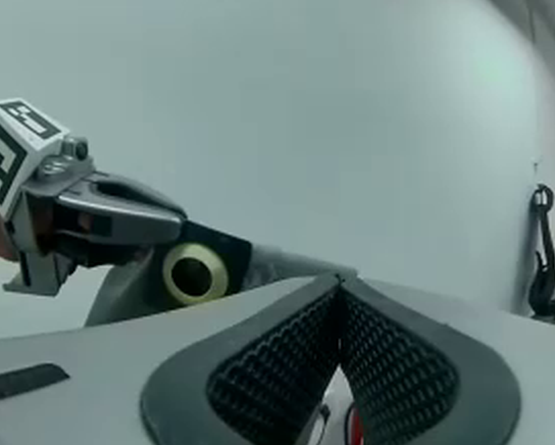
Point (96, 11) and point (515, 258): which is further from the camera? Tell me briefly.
For point (96, 11) versus point (515, 258), the deeper object is point (515, 258).

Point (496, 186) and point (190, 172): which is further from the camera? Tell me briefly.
For point (496, 186) versus point (190, 172), the deeper object is point (496, 186).

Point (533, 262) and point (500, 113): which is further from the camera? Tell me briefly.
For point (533, 262) versus point (500, 113), the deeper object is point (533, 262).

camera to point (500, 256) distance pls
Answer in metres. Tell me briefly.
In camera coordinates, point (500, 256) has a depth of 1.49 metres.

